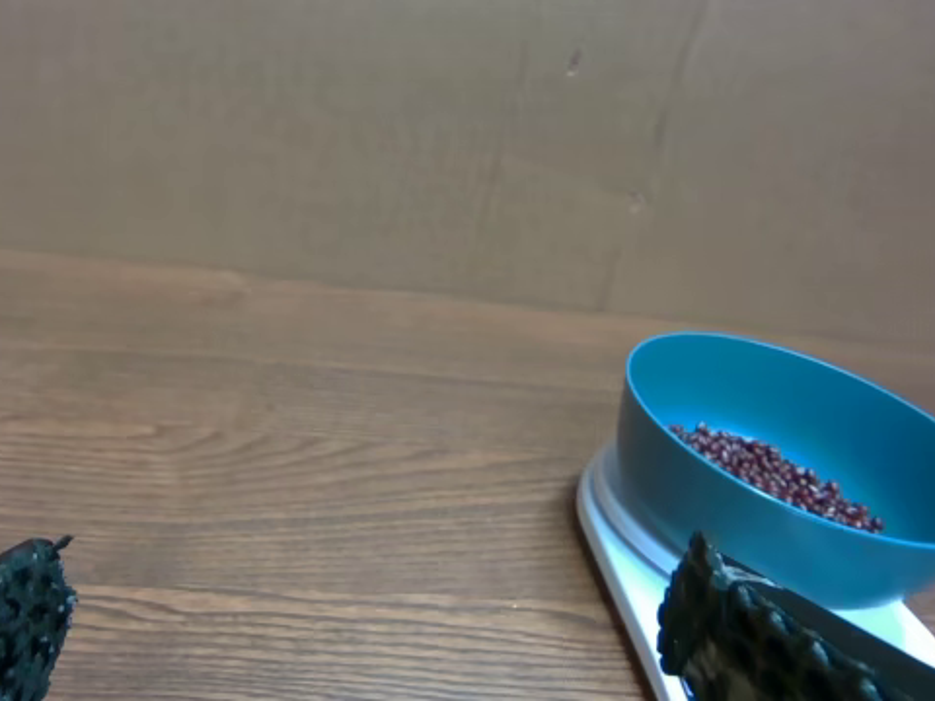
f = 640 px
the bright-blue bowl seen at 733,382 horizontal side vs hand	right
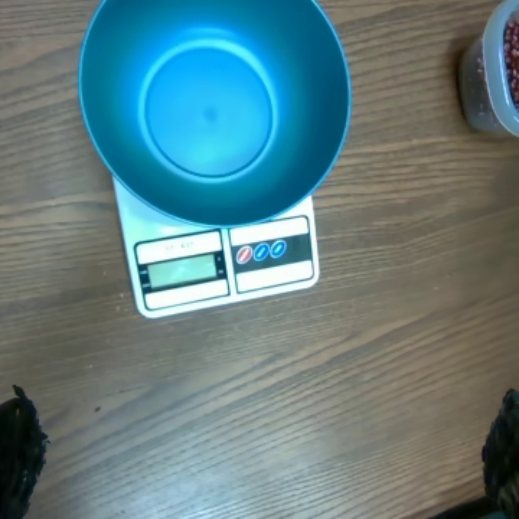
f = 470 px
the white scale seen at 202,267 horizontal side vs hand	left
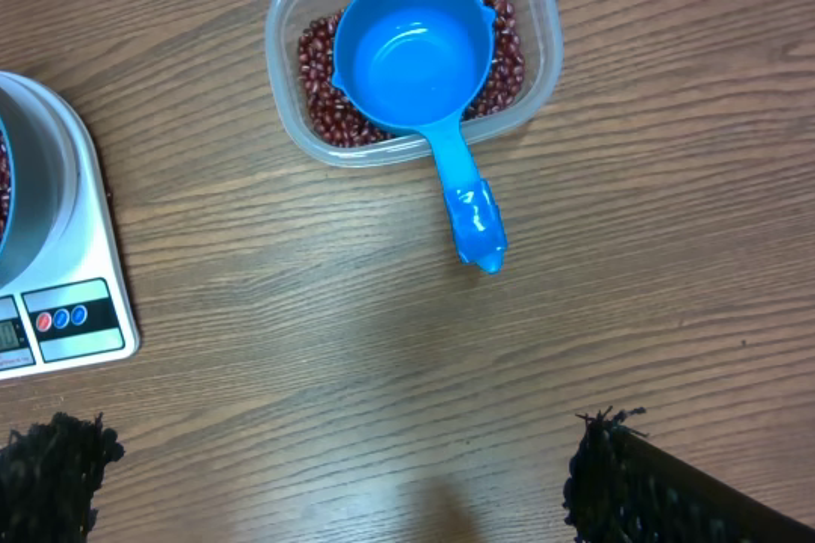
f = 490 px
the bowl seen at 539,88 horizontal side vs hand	right
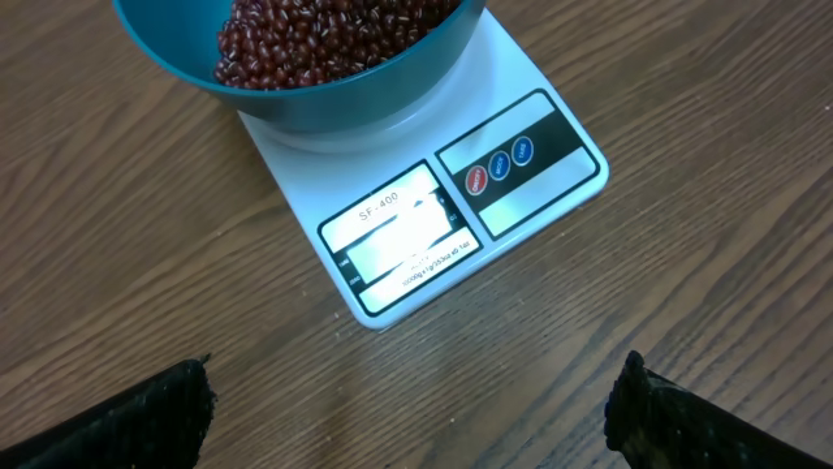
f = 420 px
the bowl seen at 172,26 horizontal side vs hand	left
